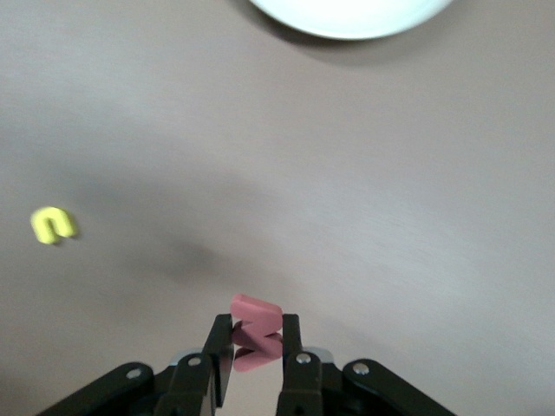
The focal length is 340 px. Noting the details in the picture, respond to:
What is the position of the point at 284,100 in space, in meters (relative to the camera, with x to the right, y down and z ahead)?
(0.003, -0.083, 0.255)

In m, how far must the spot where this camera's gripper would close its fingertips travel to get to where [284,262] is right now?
0.10

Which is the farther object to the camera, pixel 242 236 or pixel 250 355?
pixel 242 236

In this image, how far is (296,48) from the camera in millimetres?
255

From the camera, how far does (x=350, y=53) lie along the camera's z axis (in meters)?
0.26

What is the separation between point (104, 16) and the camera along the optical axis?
25.1cm

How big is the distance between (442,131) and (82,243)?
28.9 cm

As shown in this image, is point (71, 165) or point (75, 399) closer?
point (75, 399)

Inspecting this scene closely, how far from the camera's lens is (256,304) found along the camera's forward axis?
0.14 meters

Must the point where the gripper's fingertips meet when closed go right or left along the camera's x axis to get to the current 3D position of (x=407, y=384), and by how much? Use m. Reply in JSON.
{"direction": "right", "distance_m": 0.050}

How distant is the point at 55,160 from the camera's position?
250mm

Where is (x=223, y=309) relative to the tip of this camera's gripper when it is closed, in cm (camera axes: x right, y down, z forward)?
(-3.2, 1.7, 9.1)

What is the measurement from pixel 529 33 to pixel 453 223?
161mm

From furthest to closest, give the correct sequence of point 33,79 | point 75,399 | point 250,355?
point 33,79, point 250,355, point 75,399

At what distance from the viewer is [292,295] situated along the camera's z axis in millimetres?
257

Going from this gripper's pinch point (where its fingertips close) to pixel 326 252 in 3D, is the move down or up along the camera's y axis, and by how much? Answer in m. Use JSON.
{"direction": "up", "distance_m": 0.027}

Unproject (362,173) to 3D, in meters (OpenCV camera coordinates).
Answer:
(0.064, -0.027, 0.258)

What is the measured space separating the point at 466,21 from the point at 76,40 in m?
0.30

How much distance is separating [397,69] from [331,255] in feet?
0.50

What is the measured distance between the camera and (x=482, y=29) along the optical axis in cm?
26.1

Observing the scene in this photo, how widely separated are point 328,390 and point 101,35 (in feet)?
0.92

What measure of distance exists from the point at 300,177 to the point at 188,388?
0.597 ft

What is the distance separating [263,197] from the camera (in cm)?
25.5

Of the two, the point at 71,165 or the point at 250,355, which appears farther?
the point at 71,165

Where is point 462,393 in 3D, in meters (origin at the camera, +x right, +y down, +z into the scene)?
(0.144, 0.145, 0.261)

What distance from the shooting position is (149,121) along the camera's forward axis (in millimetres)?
252

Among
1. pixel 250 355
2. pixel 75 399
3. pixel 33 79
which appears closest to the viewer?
pixel 75 399
